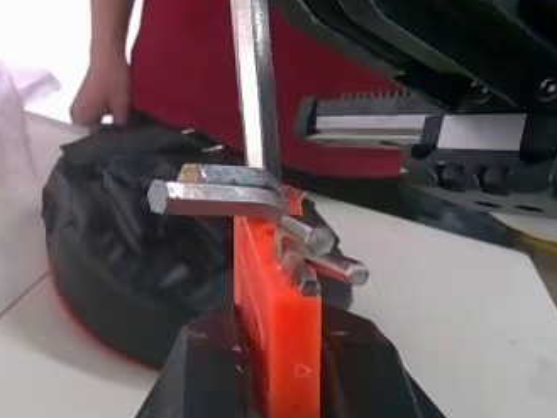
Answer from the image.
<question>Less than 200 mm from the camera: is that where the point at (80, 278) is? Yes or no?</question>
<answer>No.</answer>
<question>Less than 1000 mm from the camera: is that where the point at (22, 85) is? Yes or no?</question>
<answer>Yes.</answer>
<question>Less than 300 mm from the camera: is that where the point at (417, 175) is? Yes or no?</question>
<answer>Yes.</answer>
